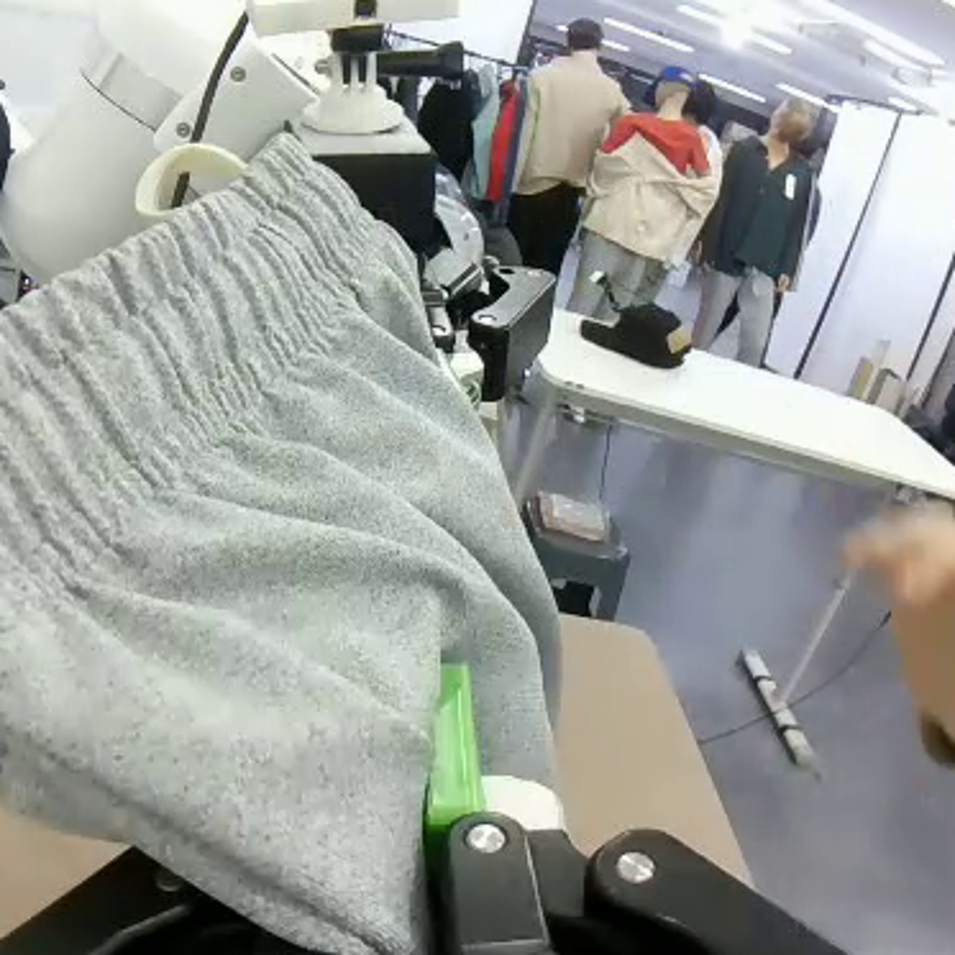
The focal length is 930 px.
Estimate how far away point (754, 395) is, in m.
2.087
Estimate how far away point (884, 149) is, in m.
5.192
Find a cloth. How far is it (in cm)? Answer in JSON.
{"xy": [577, 101], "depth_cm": 380.0}
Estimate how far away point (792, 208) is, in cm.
409.1
